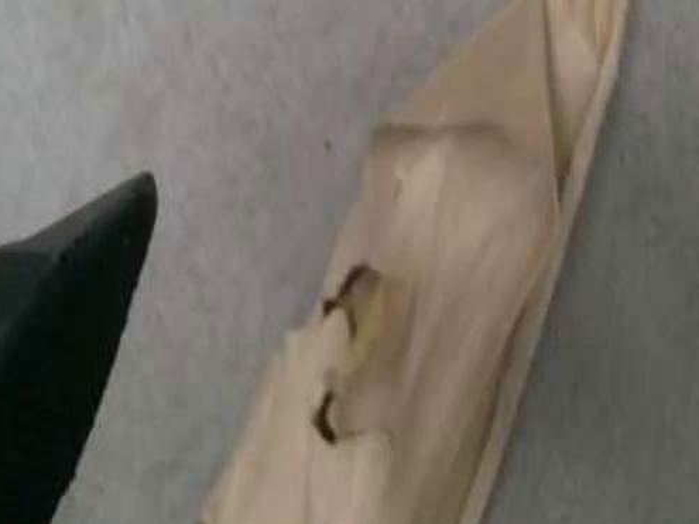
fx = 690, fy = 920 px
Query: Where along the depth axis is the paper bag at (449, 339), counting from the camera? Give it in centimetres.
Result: 19.6 centimeters.
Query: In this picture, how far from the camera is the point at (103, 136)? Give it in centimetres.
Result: 26.4 centimeters.
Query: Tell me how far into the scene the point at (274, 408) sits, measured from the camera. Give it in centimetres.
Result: 21.6 centimeters.
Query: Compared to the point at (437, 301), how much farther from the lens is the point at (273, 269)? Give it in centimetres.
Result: 5.1 centimeters.
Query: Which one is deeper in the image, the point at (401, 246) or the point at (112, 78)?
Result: The point at (112, 78).
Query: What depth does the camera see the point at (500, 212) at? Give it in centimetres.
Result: 19.4 centimeters.
